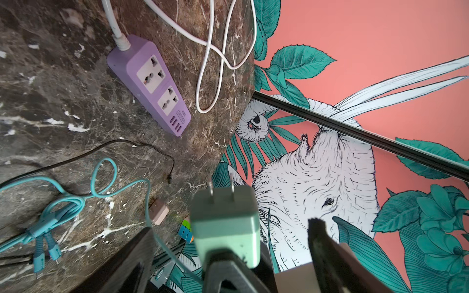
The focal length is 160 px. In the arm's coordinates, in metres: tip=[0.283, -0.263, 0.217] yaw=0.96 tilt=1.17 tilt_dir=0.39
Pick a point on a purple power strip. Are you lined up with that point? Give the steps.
Purple power strip: at (129, 63)
Going straight down, the gripper lands at: (230, 235)
Offset right in the picture ~ 0.090 m (measured in the arm's xy plane; from this camera angle, the point appears left of the landing spot)
Offset up in the picture ~ 0.003 m
Picture right, in the arm's axes = (cos(yaw), sin(yaw)) = (cos(0.96), sin(0.96)) = (0.574, 0.819)
Picture up, in the arm's axes = (-sin(yaw), cos(yaw)) = (-0.819, 0.574)
Move = offset right * picture right + offset up * picture up = 0.090 * (0.574, 0.819) + 0.003 * (-0.819, 0.574) = (0.049, 0.075) m
New position = tip + move = (0.283, -0.263) + (0.049, 0.075) = (0.332, -0.188) m
Distance to move = sqrt(0.049**2 + 0.075**2) = 0.090 m
Lined up (within 0.02 m)? 0.090 >= 0.02, so no
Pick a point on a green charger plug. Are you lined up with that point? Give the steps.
Green charger plug: at (223, 211)
Going straight down, the gripper lands at: (230, 235)
Offset right in the picture ~ 0.008 m (measured in the arm's xy plane; from this camera angle, the point appears left of the landing spot)
Offset up in the picture ~ 0.008 m
Picture right, in the arm's axes = (cos(yaw), sin(yaw)) = (cos(0.96), sin(0.96)) = (0.574, 0.819)
Picture up, in the arm's axes = (-sin(yaw), cos(yaw)) = (-0.819, 0.574)
Move = offset right * picture right + offset up * picture up = 0.008 * (0.574, 0.819) + 0.008 * (-0.819, 0.574) = (-0.002, 0.011) m
New position = tip + move = (0.283, -0.263) + (-0.002, 0.011) = (0.281, -0.252) m
Distance to move = sqrt((-0.002)**2 + 0.011**2) = 0.011 m
Lined up (within 0.02 m)? 0.011 < 0.02, so yes
